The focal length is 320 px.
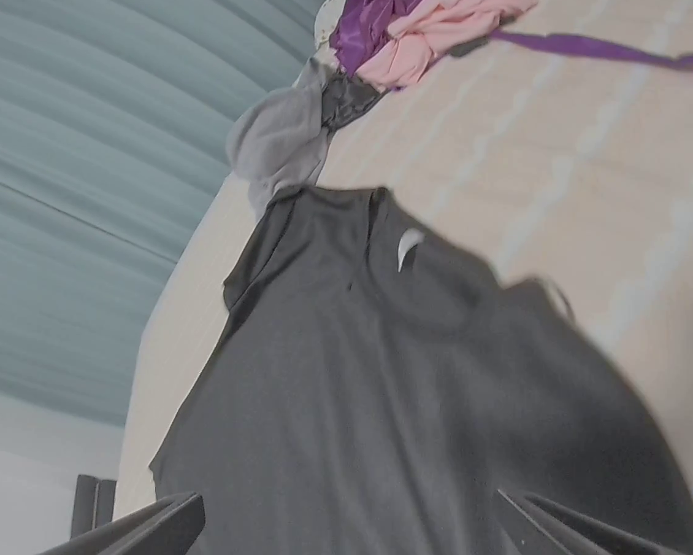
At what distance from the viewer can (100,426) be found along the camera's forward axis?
1.94 m

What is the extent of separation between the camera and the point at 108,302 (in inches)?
62.34

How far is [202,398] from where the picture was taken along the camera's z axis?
0.41 m

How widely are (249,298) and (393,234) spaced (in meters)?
0.21

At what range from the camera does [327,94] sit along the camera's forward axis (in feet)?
1.57

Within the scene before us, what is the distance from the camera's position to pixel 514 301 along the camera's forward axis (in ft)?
0.51

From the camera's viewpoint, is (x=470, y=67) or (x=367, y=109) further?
(x=367, y=109)

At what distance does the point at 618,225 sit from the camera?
13.6 cm

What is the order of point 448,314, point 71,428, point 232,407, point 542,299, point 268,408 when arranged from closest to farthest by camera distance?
1. point 542,299
2. point 448,314
3. point 268,408
4. point 232,407
5. point 71,428

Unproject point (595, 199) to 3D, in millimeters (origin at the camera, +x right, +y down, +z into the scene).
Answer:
(137, -48, 151)

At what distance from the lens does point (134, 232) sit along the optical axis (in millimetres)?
1474

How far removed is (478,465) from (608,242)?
13.0cm

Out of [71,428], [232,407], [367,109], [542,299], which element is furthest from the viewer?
[71,428]

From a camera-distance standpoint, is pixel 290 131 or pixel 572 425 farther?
pixel 290 131

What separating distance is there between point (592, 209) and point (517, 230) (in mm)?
45

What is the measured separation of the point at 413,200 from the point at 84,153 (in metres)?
1.67

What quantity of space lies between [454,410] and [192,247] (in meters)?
1.17

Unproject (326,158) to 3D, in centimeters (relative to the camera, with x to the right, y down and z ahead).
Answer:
(-2.8, -17.7, 46.7)

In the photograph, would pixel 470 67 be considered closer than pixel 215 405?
Yes

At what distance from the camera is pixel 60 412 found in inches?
69.72

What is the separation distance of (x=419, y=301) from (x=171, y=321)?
2.868ft

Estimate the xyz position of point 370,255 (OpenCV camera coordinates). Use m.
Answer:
(0.020, -0.019, 0.274)

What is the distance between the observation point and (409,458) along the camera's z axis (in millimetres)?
159
